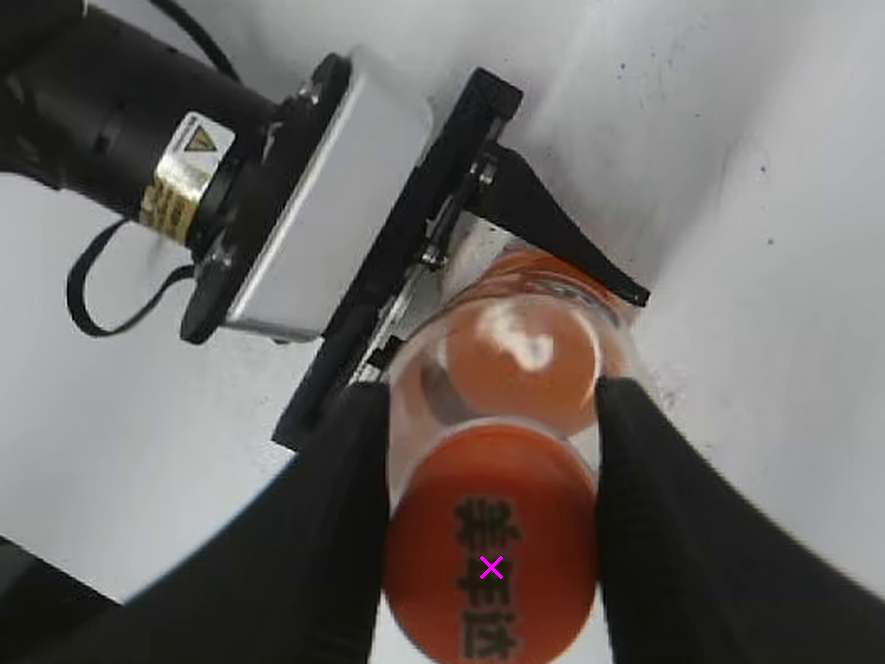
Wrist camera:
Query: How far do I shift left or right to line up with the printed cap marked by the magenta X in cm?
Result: Left: 0.1 cm
